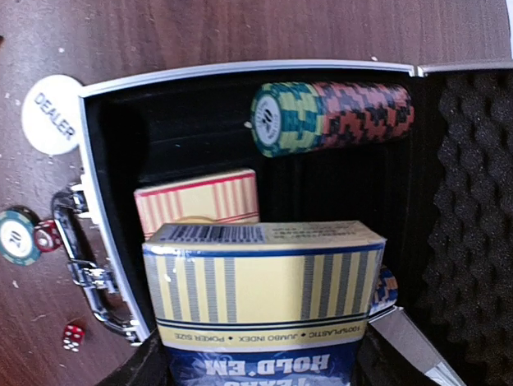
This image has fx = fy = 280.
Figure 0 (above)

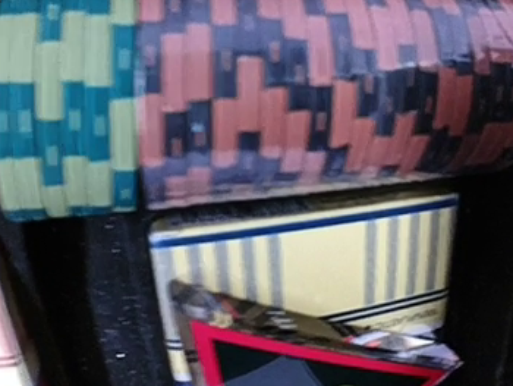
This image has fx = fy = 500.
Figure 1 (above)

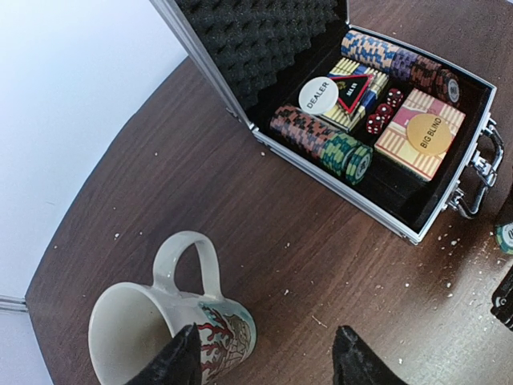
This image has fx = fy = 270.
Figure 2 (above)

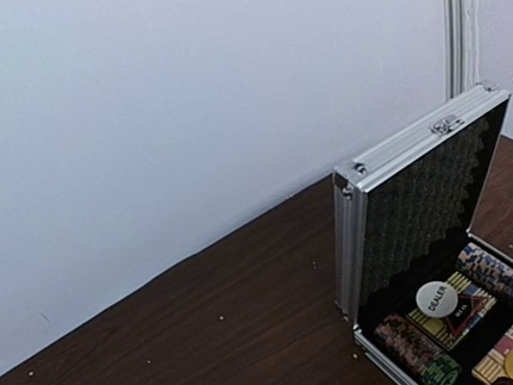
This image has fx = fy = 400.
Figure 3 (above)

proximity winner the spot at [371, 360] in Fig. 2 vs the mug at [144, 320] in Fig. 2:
The spot at [371, 360] in Fig. 2.
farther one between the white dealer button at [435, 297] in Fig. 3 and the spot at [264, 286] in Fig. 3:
The spot at [264, 286] in Fig. 3.
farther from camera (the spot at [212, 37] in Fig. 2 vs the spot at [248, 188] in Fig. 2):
The spot at [248, 188] in Fig. 2.
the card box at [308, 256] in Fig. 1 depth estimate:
97 millimetres.
